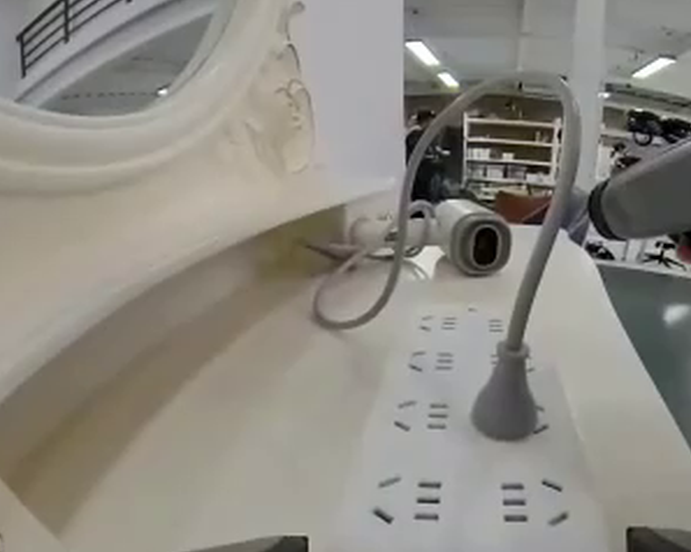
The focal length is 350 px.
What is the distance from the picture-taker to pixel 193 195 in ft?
1.212

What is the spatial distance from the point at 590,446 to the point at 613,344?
0.125 meters

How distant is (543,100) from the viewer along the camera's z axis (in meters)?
4.289

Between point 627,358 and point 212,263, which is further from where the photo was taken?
point 212,263

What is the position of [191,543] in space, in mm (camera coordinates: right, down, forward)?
(-78, 111, 131)

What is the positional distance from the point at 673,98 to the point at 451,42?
3.049m

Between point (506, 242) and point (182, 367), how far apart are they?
331 mm

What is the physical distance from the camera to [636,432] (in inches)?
5.15

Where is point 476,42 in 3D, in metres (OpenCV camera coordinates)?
(1.446, -3.116, 4.112)

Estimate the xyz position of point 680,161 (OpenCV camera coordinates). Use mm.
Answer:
(100, -44, 78)

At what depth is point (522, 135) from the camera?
4.353 metres

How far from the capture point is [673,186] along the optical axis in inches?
3.18

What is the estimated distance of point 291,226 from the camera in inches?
16.91

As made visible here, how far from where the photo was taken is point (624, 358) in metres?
0.195

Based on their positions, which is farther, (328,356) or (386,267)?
(386,267)

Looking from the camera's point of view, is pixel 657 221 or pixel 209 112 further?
pixel 209 112

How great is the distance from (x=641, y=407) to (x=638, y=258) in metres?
3.886

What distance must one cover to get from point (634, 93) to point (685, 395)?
4.520m

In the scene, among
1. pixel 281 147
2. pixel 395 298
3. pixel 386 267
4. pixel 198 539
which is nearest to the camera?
pixel 198 539

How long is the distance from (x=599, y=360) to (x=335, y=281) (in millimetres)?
284

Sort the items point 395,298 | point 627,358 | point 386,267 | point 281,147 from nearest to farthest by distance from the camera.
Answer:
1. point 627,358
2. point 395,298
3. point 386,267
4. point 281,147

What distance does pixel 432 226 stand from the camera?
413mm

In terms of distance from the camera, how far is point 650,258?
273.7cm
